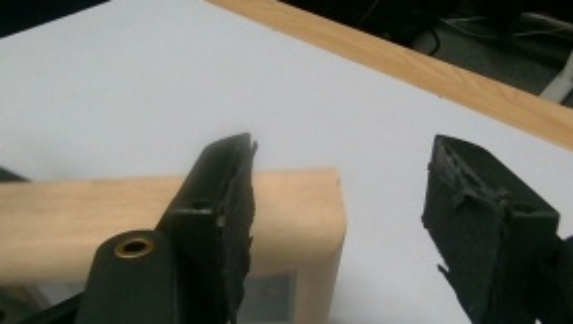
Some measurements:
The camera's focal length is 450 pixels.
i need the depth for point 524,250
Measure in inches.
roughly 2.8 in
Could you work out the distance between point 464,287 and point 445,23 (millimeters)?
roughly 2045 mm
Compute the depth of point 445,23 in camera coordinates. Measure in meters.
roughly 1.919 m
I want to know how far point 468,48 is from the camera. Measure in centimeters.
roughly 175.5 cm
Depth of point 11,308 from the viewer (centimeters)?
roughly 13.3 cm
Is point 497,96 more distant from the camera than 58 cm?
no
